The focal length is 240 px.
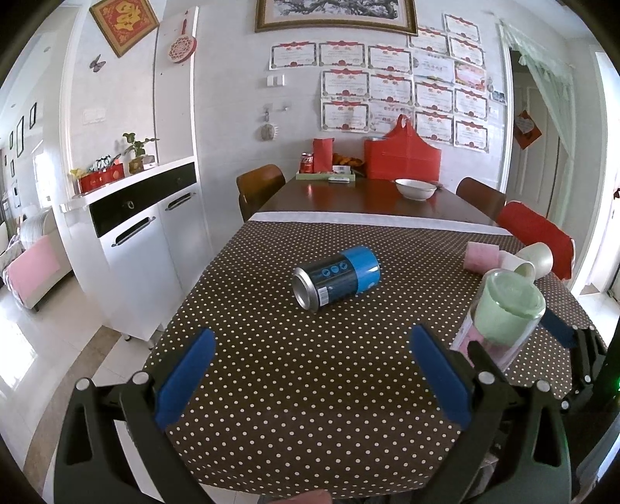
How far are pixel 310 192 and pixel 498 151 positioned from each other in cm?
139.5

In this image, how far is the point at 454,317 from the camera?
0.998 ft

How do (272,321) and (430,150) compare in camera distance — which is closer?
(272,321)

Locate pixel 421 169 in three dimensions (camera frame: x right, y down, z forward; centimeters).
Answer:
(58.5, -48.1, 111.8)

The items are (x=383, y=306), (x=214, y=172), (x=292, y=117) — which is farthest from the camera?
(x=214, y=172)

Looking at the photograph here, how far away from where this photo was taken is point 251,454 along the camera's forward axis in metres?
0.16

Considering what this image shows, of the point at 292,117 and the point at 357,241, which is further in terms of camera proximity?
the point at 292,117

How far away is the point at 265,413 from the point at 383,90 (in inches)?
60.10

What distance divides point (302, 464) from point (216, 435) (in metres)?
0.09

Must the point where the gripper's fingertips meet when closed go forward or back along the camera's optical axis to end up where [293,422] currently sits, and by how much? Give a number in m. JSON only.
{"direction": "forward", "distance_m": 0.058}

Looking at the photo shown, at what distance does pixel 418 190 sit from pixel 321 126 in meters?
0.77

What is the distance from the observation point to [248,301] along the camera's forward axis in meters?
0.35

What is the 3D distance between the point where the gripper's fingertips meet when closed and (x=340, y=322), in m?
0.19

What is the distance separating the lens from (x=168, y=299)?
1237 millimetres

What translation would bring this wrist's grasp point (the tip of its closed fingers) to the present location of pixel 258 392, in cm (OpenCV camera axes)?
(-5.6, 10.5, 8.8)

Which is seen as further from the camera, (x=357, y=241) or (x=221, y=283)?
(x=357, y=241)

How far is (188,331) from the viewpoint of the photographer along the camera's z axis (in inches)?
11.26

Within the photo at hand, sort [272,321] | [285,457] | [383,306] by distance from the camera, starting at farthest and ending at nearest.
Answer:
1. [383,306]
2. [272,321]
3. [285,457]

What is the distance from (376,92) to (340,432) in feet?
4.96

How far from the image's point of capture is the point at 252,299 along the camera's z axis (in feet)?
1.16

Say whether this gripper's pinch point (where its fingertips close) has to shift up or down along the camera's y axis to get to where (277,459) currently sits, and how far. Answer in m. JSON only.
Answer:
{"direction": "down", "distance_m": 0.142}

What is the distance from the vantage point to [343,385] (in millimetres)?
227

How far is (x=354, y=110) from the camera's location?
1.18m

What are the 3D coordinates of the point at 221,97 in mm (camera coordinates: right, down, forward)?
(-579, -1032, 1187)

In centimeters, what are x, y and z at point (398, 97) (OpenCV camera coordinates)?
(51.3, -95.4, 110.4)

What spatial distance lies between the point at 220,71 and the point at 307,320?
1611 millimetres

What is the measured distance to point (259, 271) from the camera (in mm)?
418
